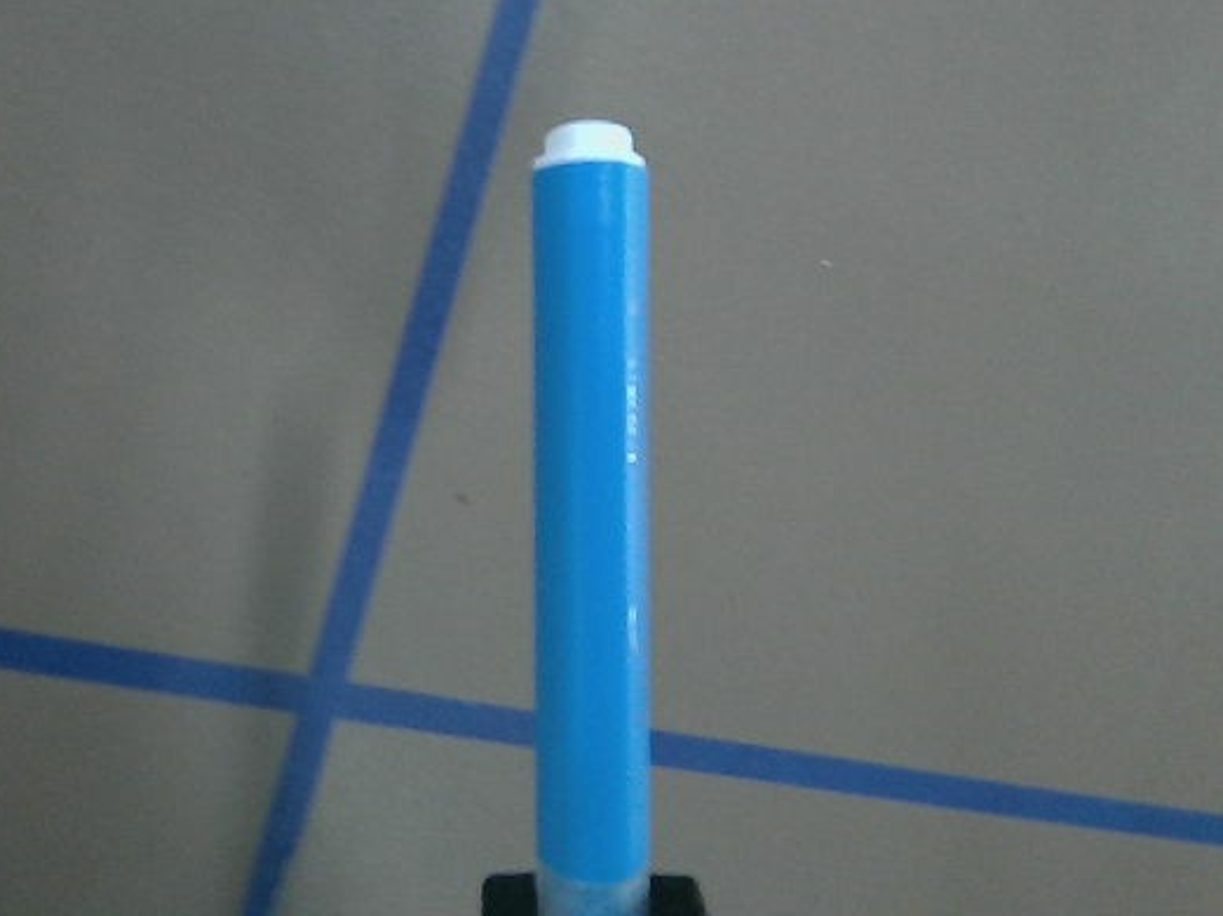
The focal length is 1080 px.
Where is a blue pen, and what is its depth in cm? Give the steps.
Pixel: (592, 174)
Edges: (537, 518), (647, 517)
Apparent size = √((647 - 537)² + (518 - 517)²) = 110 px
Actual size ≈ 1.4 cm
Depth = focal length · actual size / apparent size = 1080 · 1.4 / 110 = 13.7 cm
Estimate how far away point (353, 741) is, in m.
0.27
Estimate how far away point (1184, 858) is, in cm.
32.9
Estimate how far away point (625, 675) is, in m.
0.13
